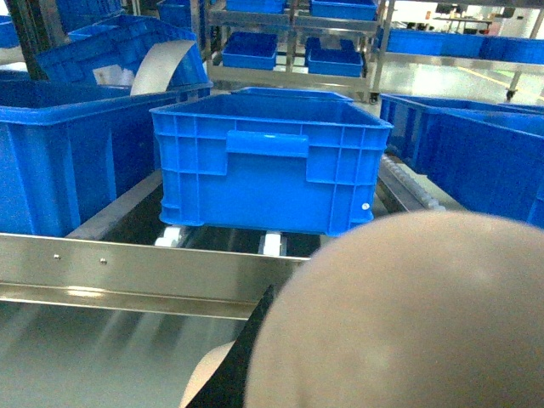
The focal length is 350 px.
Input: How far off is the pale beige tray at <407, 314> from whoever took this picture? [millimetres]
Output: 61mm
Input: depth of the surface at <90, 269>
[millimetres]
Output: 431mm
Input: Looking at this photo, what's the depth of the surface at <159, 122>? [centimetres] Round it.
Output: 45cm
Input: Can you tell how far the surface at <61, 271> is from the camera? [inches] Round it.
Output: 17in
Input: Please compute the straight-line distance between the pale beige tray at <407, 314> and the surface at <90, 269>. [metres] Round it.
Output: 0.46m
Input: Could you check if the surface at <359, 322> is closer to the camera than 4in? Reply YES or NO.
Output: YES
